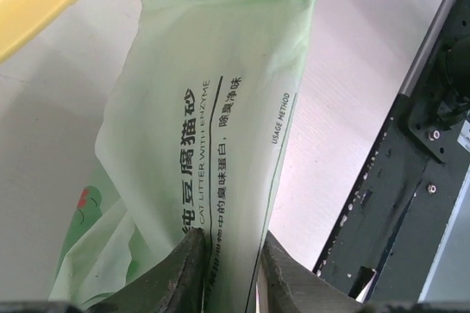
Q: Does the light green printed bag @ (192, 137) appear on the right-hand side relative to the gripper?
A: No.
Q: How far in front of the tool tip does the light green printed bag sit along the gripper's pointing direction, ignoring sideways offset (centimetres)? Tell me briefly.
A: 2.6 cm more.
